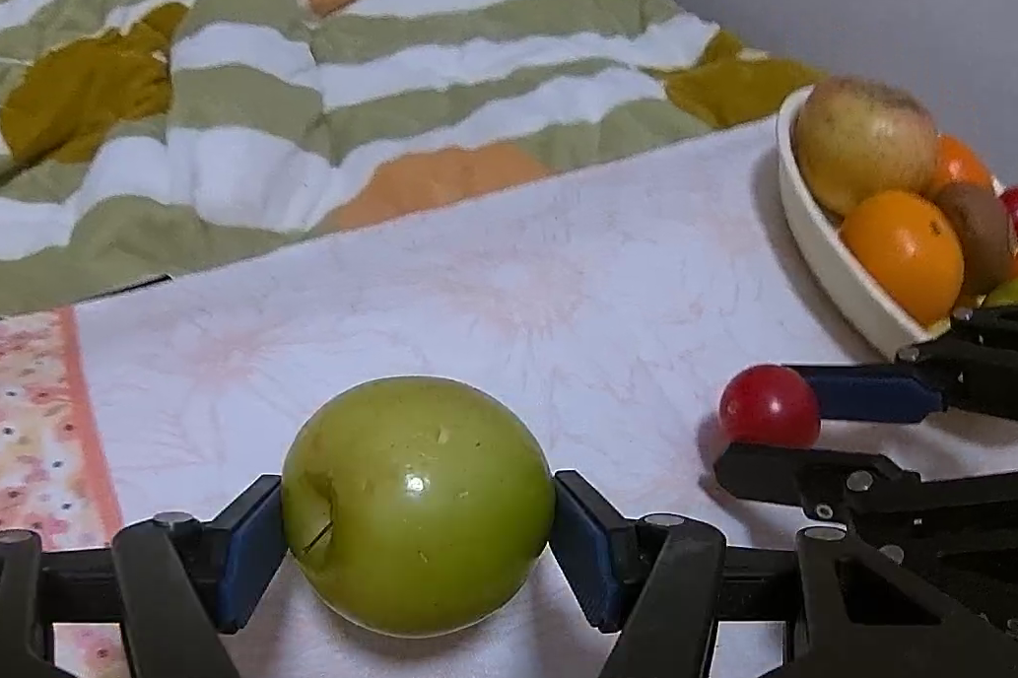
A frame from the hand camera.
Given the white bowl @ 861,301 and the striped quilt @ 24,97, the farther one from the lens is the striped quilt.
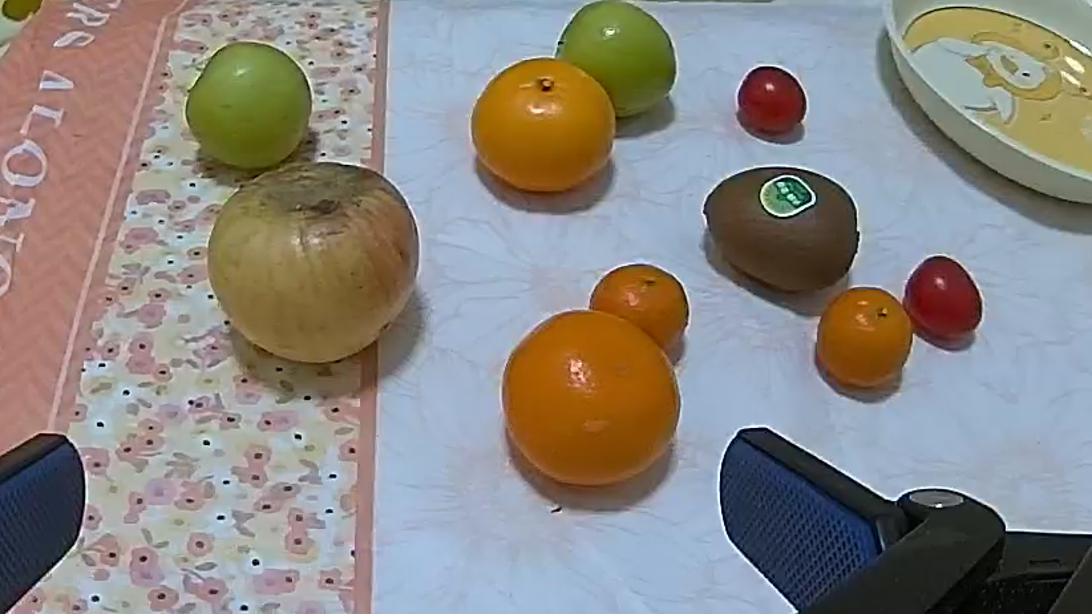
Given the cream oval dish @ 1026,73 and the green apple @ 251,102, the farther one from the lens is the cream oval dish.
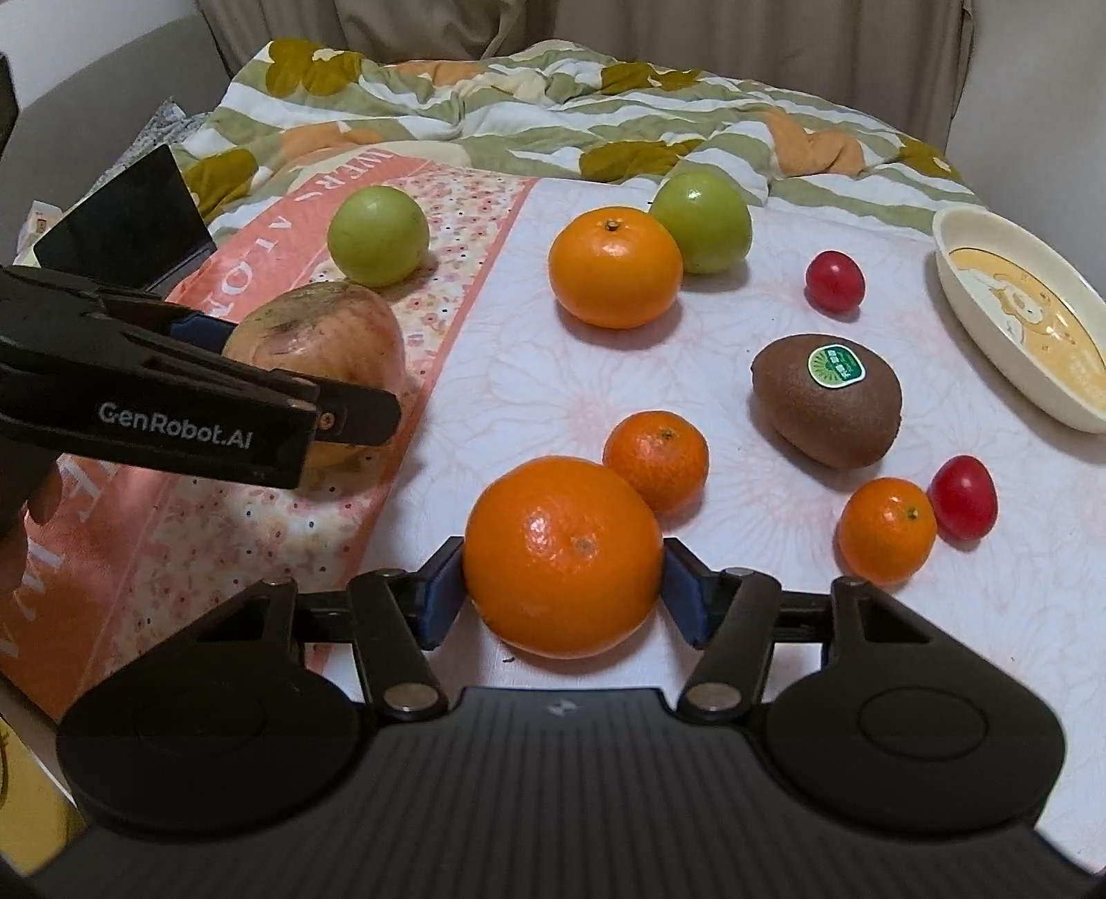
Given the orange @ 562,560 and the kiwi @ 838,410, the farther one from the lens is the kiwi.
